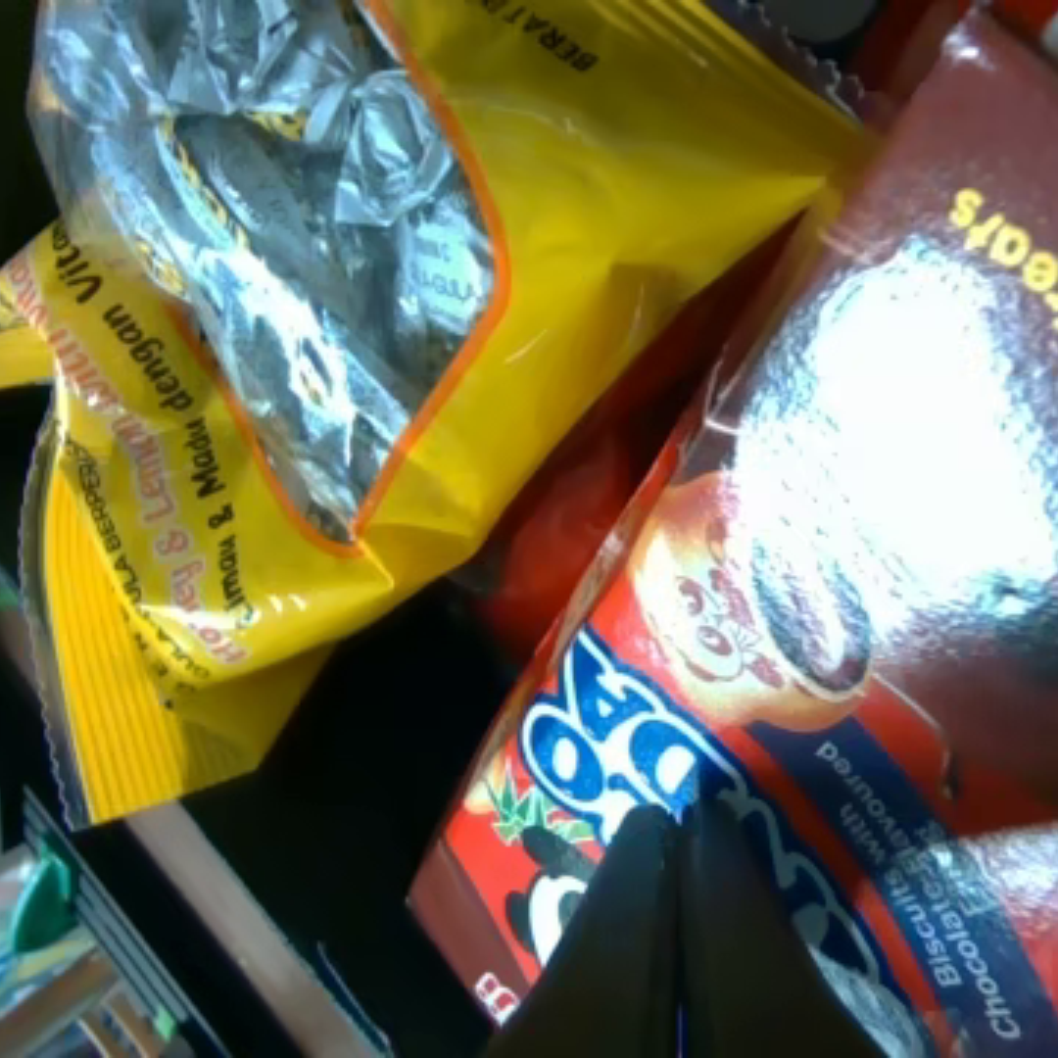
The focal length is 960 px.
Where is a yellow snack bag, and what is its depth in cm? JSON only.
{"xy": [430, 277], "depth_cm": 9.7}
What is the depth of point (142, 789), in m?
0.145
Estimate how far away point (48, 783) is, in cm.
42.1
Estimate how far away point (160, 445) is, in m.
0.140
